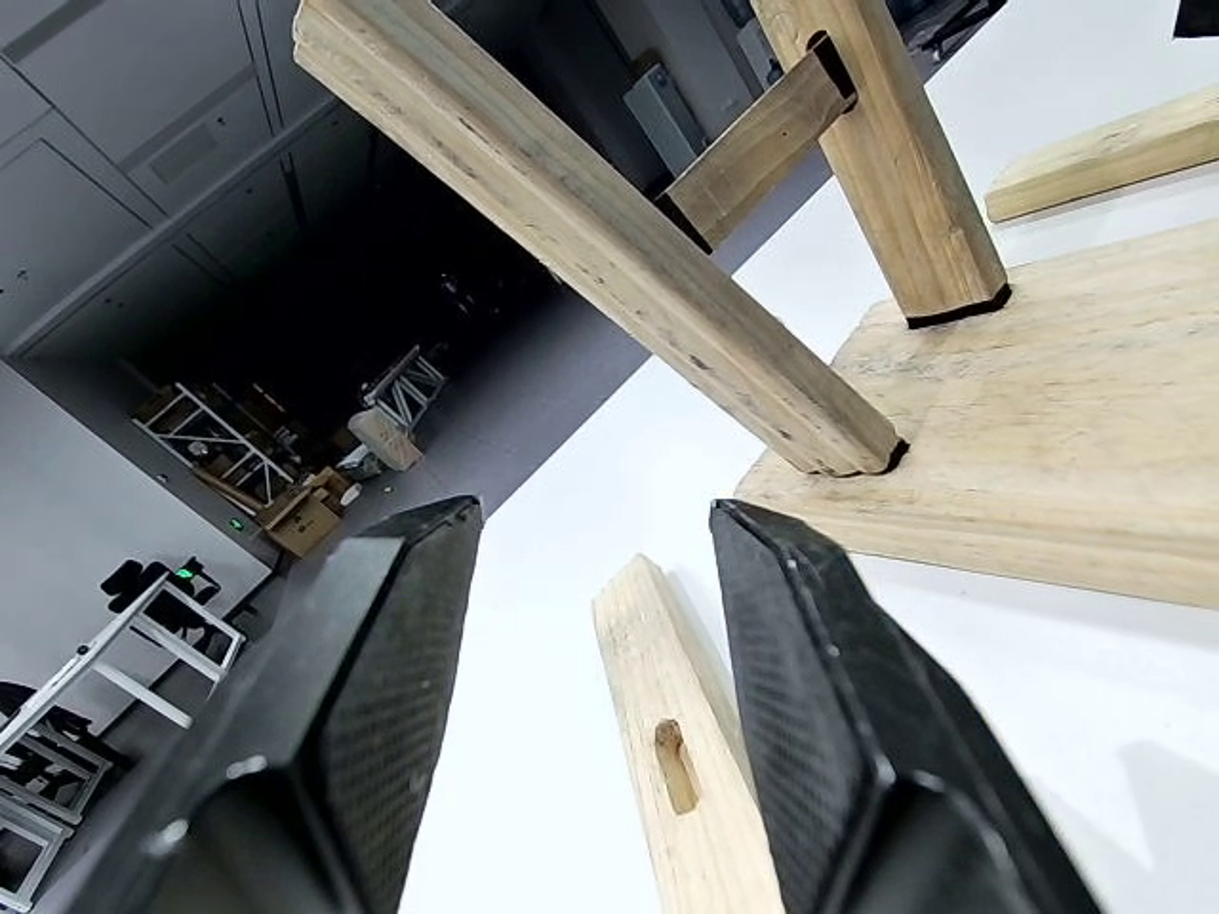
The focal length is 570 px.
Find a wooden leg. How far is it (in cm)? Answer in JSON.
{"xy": [391, 58], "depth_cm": 13.8}
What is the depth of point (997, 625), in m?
0.162
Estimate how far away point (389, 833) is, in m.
0.066
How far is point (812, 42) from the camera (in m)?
0.215
